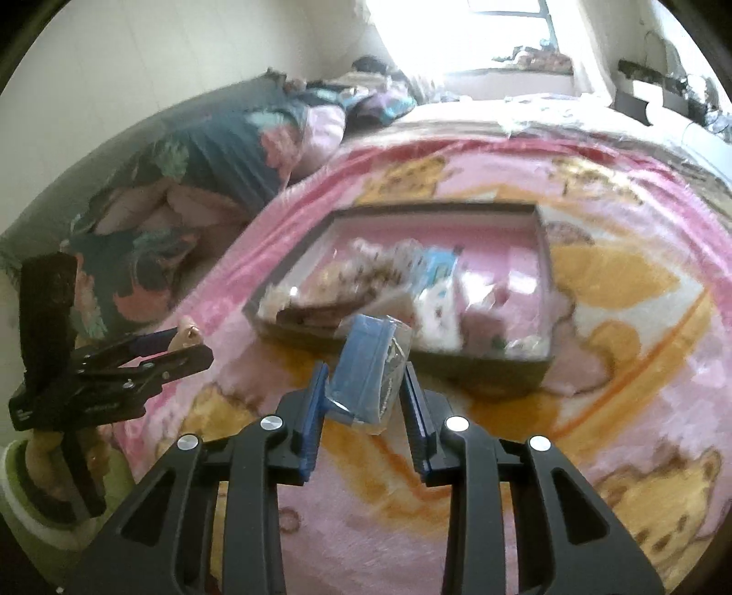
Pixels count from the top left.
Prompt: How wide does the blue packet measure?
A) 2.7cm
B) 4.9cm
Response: A

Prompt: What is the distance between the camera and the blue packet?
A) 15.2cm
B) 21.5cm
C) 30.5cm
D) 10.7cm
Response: D

